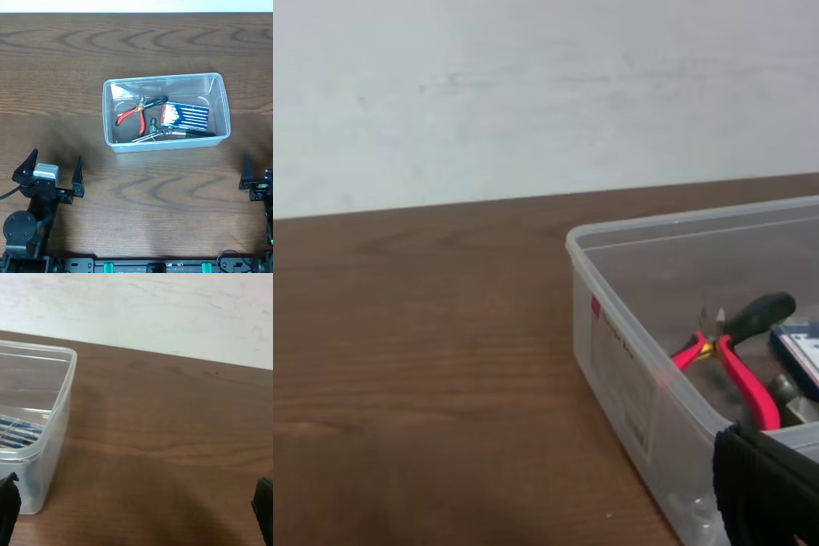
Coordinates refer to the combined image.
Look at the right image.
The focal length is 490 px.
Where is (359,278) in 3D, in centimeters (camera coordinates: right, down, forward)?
(-17.9, 0.5, 45.5)

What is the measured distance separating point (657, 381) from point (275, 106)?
0.491 m

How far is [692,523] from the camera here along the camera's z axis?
248 millimetres

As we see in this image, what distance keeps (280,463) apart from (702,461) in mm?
234

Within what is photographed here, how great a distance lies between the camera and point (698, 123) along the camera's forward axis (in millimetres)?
638

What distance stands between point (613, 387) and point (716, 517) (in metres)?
0.079

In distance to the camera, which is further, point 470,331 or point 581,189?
point 581,189

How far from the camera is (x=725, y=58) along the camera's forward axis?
603 millimetres

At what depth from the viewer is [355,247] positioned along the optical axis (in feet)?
1.656

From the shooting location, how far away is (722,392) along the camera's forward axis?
1.145ft

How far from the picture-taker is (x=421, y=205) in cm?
59.3

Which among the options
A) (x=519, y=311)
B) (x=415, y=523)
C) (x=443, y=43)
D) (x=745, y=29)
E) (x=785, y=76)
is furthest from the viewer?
(x=785, y=76)

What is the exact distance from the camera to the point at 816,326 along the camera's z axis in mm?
400

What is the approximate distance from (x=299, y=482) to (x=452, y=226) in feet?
1.119

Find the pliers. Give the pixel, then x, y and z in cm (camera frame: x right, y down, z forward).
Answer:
(732, 361), at (11.5, 5.6, 32.8)

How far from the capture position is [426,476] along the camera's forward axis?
0.276 meters

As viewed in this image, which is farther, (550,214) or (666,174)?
(666,174)

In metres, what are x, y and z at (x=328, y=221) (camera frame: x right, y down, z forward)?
(-0.259, -0.061, 0.557)

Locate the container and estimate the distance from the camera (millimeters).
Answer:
(625, 356), 254 millimeters

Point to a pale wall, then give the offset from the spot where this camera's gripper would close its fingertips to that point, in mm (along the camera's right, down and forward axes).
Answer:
[443, 91], offset (-99, -234, 439)
